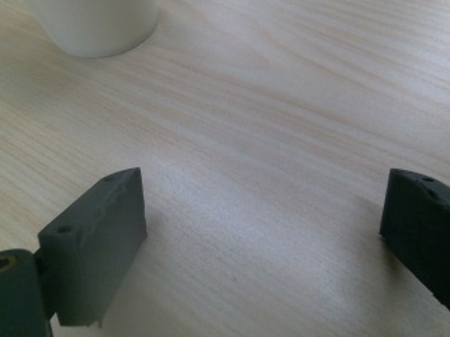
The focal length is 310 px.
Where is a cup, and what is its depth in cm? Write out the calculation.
Location: (96, 28)
Edges: (44, 28), (153, 28)
Apparent span = 153 - 44 = 109 px
Actual span ≈ 4.8 cm
Distance from the camera = focal length × actual span / apparent span = 310 × 4.8 / 109 = 13.7 cm
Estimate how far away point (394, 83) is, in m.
0.138
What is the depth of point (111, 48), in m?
0.140
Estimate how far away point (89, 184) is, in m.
0.112
